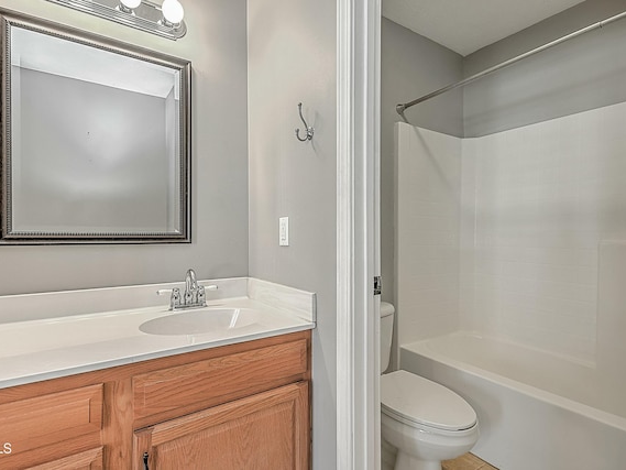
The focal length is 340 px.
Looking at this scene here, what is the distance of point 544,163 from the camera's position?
7.10 feet

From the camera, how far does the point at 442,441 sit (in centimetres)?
130

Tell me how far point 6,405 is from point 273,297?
0.87 meters

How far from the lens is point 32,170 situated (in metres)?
1.21

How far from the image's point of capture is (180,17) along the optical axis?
1.41 meters

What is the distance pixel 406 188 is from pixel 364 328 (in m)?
1.26

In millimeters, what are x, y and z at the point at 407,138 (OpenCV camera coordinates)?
(583, -597, 2140)

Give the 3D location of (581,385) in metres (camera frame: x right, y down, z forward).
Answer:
(1.48, 0.83, 1.94)

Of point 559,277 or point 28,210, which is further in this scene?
point 559,277

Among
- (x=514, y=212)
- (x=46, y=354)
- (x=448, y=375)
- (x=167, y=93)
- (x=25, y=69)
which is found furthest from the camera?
(x=514, y=212)

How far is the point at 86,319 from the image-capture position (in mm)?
1245

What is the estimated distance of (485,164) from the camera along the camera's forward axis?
7.98ft

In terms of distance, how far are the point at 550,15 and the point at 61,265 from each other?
2.87 meters

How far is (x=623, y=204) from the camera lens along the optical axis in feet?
6.08

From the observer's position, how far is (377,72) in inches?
44.2

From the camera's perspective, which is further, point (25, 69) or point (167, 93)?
point (167, 93)

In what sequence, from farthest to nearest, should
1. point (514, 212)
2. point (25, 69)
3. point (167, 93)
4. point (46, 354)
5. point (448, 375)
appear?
1. point (514, 212)
2. point (448, 375)
3. point (167, 93)
4. point (25, 69)
5. point (46, 354)

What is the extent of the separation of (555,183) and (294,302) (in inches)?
72.0

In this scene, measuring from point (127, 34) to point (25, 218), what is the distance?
2.72 ft

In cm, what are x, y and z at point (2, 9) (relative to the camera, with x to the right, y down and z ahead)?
(-107, -78, 116)

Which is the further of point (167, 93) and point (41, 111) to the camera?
point (167, 93)

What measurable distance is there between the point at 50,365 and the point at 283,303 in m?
0.76

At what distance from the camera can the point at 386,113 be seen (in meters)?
2.12
